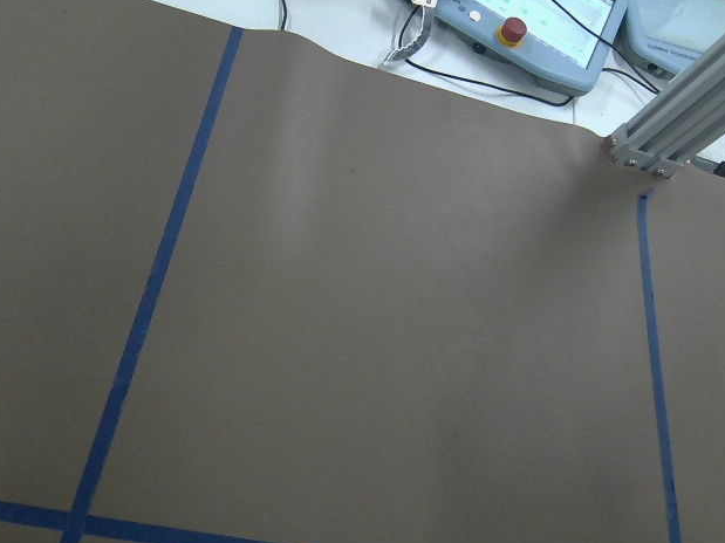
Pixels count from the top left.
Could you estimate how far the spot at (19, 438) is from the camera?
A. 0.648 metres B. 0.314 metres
B. 0.314 metres

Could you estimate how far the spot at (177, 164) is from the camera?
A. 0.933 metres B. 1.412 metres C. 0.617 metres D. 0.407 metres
D. 0.407 metres

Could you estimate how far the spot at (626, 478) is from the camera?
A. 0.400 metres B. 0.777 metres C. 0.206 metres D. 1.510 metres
A. 0.400 metres

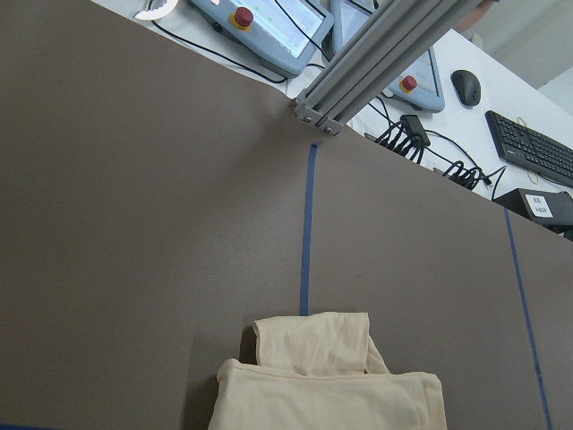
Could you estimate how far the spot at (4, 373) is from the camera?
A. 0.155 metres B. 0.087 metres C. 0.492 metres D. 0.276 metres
D. 0.276 metres

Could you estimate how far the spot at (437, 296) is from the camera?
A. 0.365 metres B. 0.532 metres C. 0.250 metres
B. 0.532 metres

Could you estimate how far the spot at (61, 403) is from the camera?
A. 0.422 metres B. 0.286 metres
B. 0.286 metres

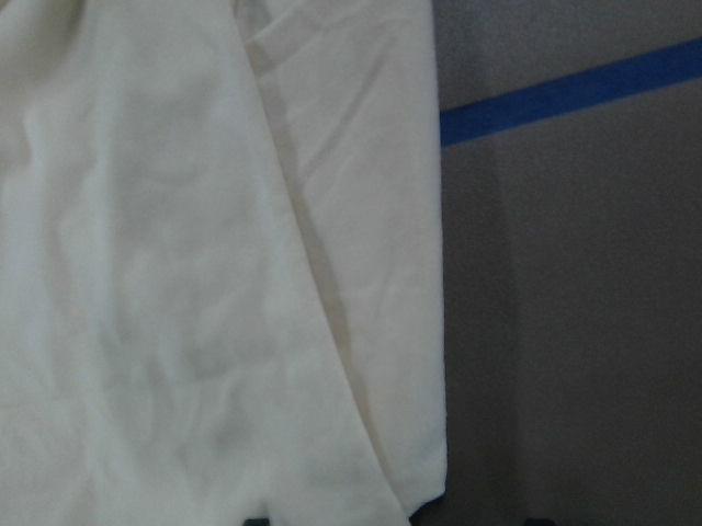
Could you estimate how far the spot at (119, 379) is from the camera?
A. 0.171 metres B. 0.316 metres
A. 0.171 metres

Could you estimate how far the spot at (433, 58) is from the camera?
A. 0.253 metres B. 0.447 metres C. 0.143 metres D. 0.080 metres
C. 0.143 metres

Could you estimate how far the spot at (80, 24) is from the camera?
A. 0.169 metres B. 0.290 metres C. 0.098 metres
A. 0.169 metres

